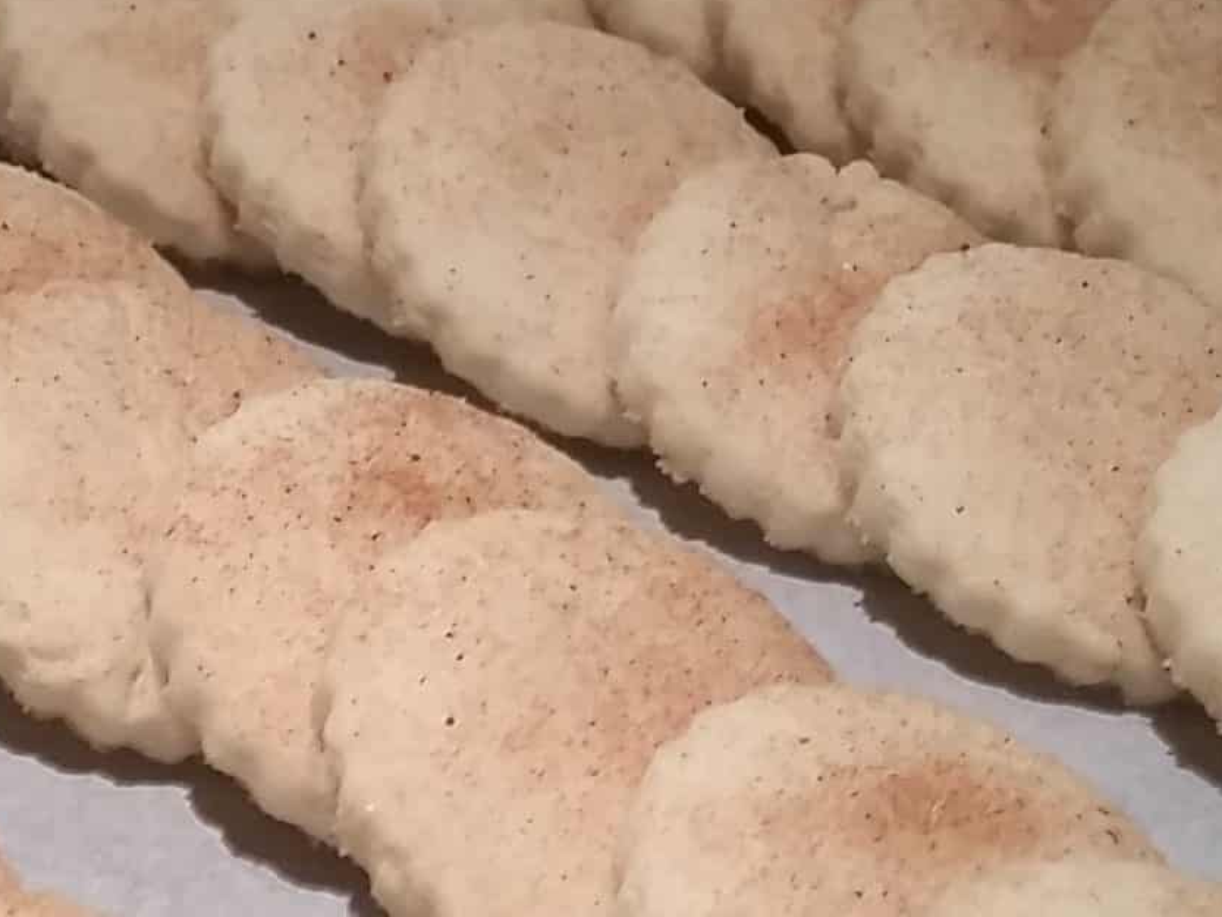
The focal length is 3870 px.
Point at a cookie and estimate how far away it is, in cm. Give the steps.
Location: (68, 484)
Opposite edges: (31, 710), (109, 280)
Size in the image = sqrt((109 - 31)^2 + (710 - 280)^2) = 437 px
Actual size: about 3.8 cm
Depth = focal length * actual size / size in the image = 3870 * 3.8 / 437 = 33.7 cm
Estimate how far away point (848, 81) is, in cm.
39.4
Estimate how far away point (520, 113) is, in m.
0.378
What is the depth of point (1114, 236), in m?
0.379
